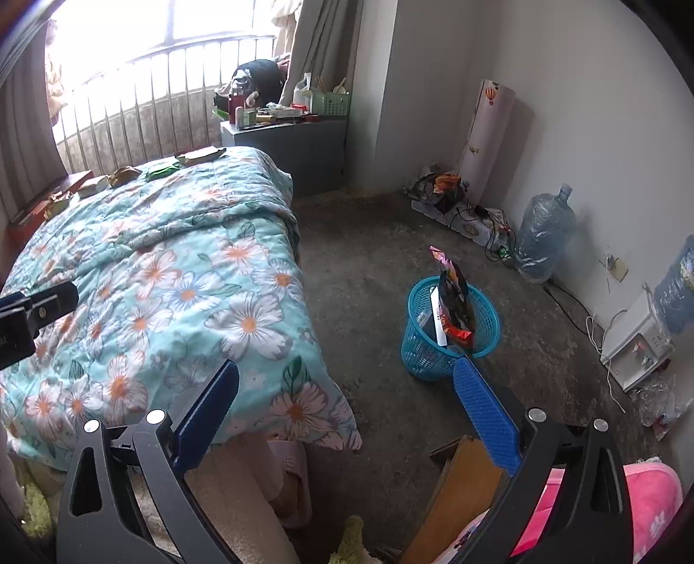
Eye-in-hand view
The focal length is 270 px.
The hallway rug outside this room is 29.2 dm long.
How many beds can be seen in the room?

Just one bed.

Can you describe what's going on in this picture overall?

This is a lived-in bedroom with a bed under a floral cover beside a bright, barred window. A basket holding some wrappers stands on the bare dark floor, and large water bottles and cables sit along the plain wall. The dark jaws of a gripper with blue pads reach in from the bottom of the view.

Depth reading at the blue basket seen at 451,334? Reply in plain English.

The camera sees the blue basket seen at 451,334 at a depth of 20.7 inches.

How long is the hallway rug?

The hallway rug is 29.2 dm long.

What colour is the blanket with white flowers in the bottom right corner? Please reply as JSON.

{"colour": "pink"}

